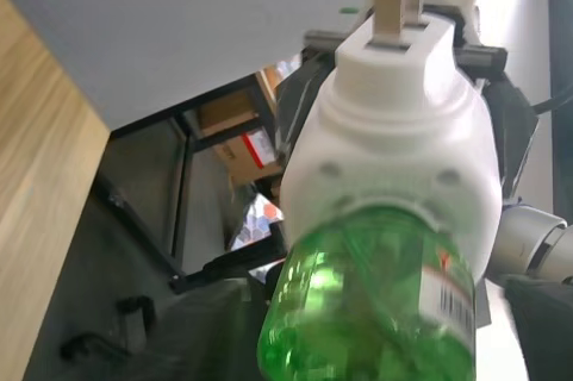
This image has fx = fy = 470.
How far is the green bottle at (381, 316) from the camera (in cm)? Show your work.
Actual size ≈ 4.2 cm
Edges: (267, 316), (473, 316)
Size in the image = 473 - 267 = 206 px
Distance from the camera = focal length * actual size / size in the image = 470 * 4.2 / 206 = 9.6 cm
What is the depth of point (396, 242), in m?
0.096
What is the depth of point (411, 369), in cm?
9.0
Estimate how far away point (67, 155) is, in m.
0.391
